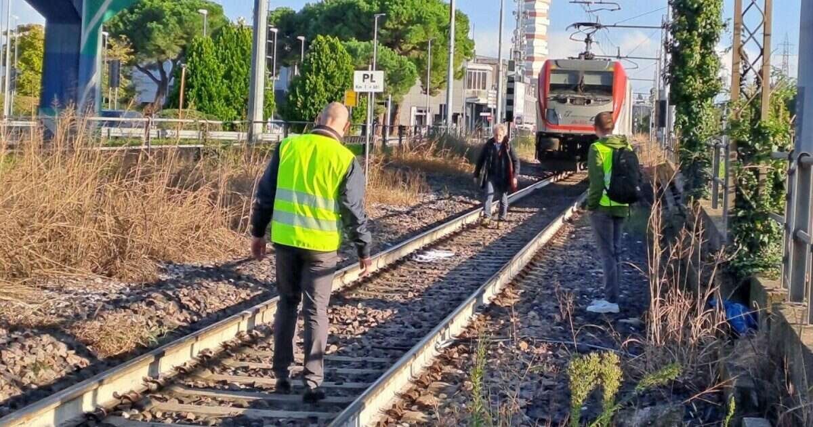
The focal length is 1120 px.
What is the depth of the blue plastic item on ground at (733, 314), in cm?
831.2
